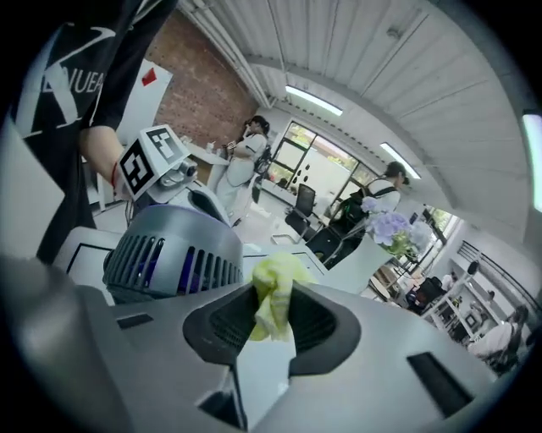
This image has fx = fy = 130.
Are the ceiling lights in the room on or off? The ceiling lights are on.
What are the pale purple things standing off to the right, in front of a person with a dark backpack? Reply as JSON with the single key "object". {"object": "flowers"}
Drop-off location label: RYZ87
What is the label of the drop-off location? RYZ87
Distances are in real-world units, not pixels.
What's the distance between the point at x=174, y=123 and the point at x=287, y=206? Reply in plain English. roughly 3.50 meters
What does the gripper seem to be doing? Holding a yellow cloth
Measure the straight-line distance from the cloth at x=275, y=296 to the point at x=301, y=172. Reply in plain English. I'd say 4.32 meters.
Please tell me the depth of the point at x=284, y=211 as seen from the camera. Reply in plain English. That's 3.56 meters.
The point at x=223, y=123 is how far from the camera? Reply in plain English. About 2.61 meters from the camera.
